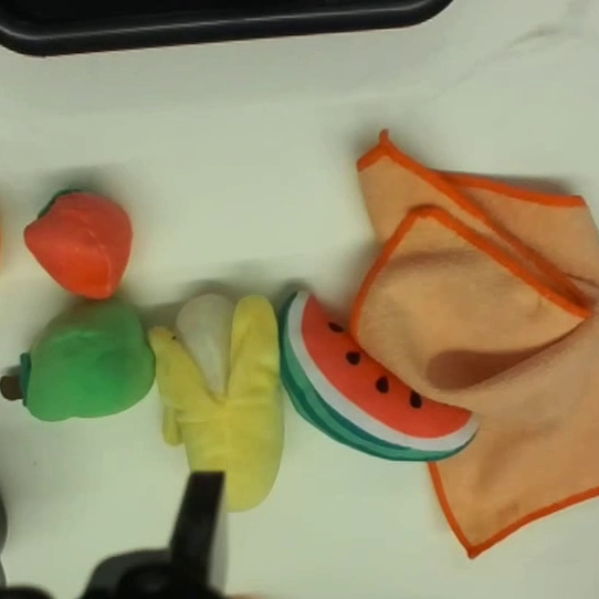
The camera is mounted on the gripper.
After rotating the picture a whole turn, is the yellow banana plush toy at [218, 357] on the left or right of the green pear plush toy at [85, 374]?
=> Right.
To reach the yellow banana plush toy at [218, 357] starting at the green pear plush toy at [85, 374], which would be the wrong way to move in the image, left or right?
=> Left.
